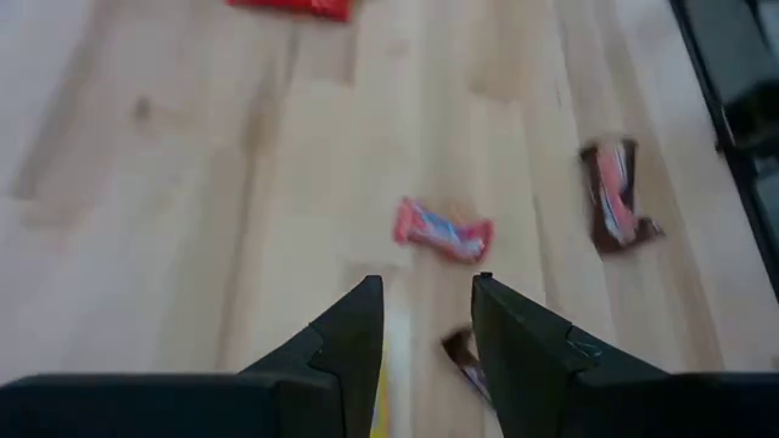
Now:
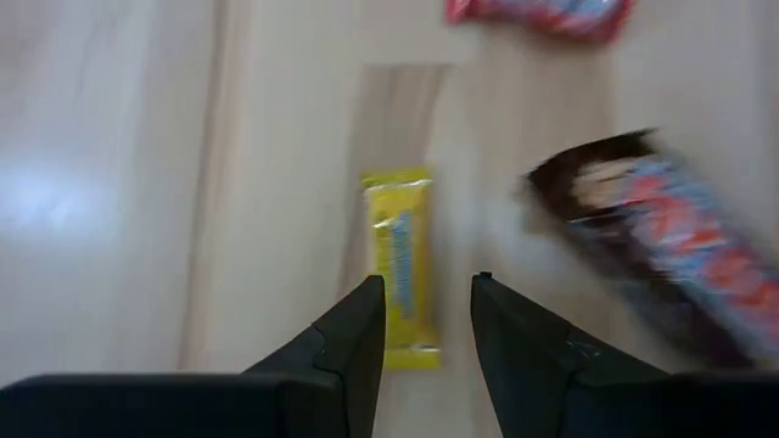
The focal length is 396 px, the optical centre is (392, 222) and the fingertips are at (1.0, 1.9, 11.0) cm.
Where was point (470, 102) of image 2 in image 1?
[408, 291]
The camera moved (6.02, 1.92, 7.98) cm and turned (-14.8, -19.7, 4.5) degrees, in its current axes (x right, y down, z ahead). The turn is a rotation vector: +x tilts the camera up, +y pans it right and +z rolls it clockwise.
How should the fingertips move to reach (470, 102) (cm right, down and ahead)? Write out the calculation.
Match in image 1: (408, 291)
Lens distortion: small
With the camera's turn undone = (408, 291) rotated by (14.8, 19.7, -4.5) degrees = (553, 181)
Shift in x = 553 - 470 = 83 px
Pixels from centre = 553 - 392 = 161 px
Depth = (focal length × move right - pixels from centre × move ahead) / shift = (396 × 6.02 - 161 × 7.98) / 83 = (2383.92 - 1284.78) / 83 = 1099.14 / 83 = 13.2 cm
Right of the camera = (x - centre x) × depth / focal length = (470 - 392) × 13.2 / 396 = 2.6 cm
Down from the camera = (y - centre y) × depth / focal length = (102 - 222) × 13.2 / 396 = -4.0 cm
Offset = (right, down, depth) - fingertips = (2.6, -4.0, 13.2) - (1.0, 1.9, 11.0) = (1.6, -5.9, 2.2) cm
Would closing now pinch that exact spot? no
